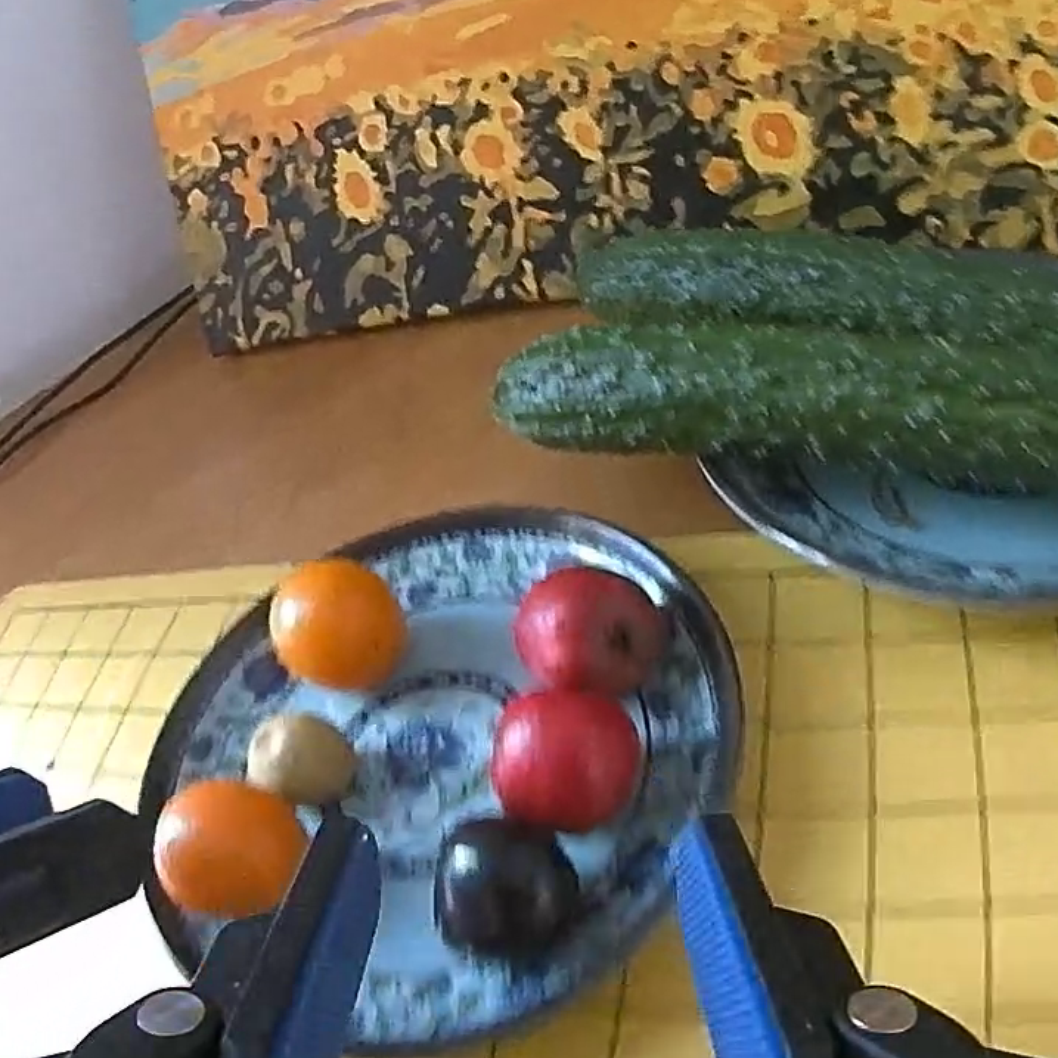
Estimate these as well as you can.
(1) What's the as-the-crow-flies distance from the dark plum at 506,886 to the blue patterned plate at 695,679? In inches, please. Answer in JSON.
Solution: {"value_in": 2.6}
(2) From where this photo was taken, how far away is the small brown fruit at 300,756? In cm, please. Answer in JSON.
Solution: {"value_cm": 19.7}
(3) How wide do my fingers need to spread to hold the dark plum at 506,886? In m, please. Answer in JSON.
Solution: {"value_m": 0.027}
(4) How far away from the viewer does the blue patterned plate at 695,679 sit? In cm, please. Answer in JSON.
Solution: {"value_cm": 19.6}
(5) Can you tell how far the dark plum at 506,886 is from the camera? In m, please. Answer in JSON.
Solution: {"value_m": 0.157}
